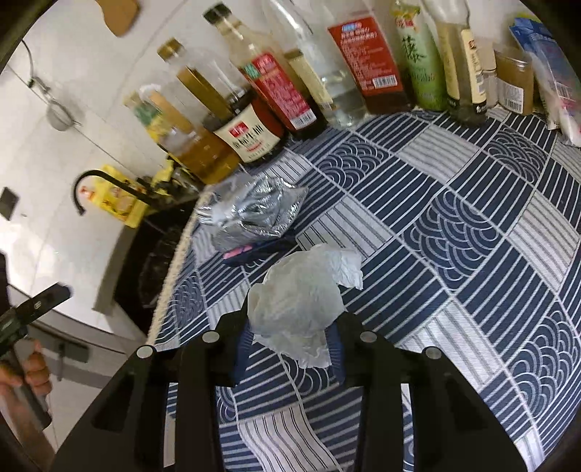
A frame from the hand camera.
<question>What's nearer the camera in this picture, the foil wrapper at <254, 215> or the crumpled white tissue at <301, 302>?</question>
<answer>Looks like the crumpled white tissue.</answer>
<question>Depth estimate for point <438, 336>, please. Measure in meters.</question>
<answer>Maybe 0.123 meters.</answer>
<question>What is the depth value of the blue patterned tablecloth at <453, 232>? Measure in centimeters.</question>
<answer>It's 14.8 centimeters away.</answer>
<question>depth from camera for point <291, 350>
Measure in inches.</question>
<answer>The depth is 4.5 inches.</answer>
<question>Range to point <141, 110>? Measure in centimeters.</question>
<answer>Around 32.3 centimeters.</answer>
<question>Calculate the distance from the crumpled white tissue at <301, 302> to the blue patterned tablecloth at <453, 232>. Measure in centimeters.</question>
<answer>Estimated: 14.4 centimeters.</answer>
